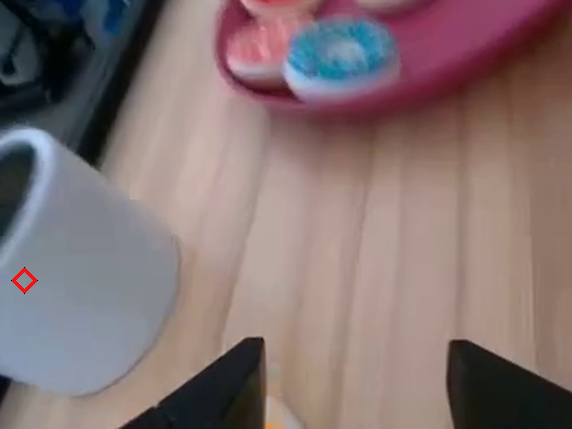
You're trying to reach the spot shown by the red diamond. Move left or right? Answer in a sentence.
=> The spot shown by the red diamond lies to the gripper's left.
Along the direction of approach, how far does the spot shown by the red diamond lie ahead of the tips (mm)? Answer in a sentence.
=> The gripper's remaining advance to be level with the spot shown by the red diamond is 81 millimetres.
